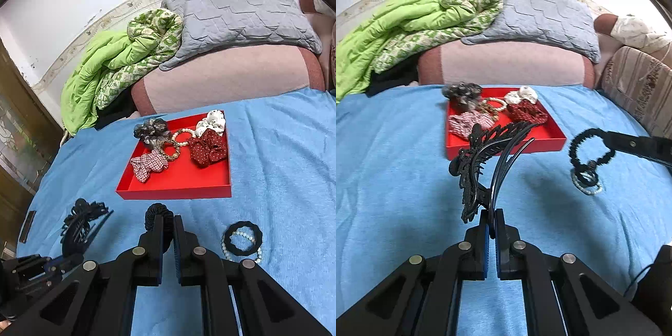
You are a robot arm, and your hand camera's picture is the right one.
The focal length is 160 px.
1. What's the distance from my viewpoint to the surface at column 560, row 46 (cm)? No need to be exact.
52cm
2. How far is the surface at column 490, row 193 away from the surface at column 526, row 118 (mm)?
264mm
